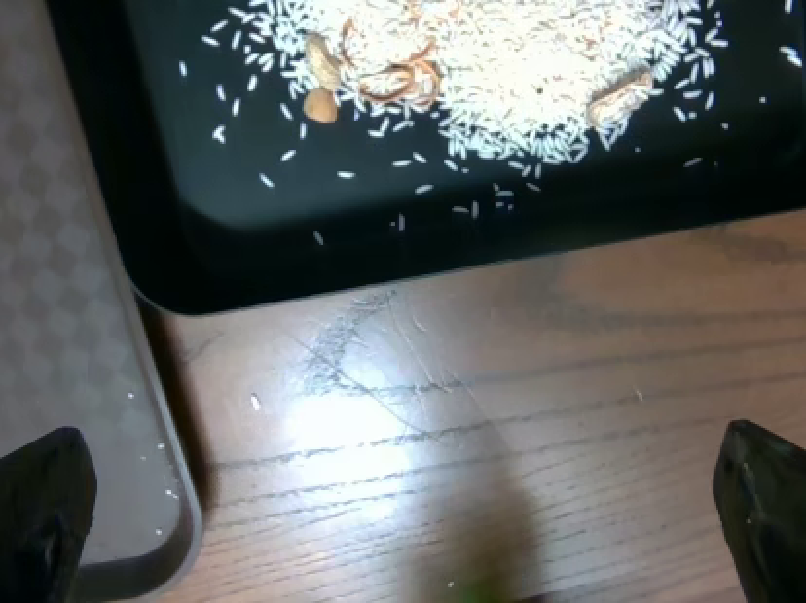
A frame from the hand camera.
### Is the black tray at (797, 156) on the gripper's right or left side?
right

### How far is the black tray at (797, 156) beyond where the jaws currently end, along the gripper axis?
0.165 m

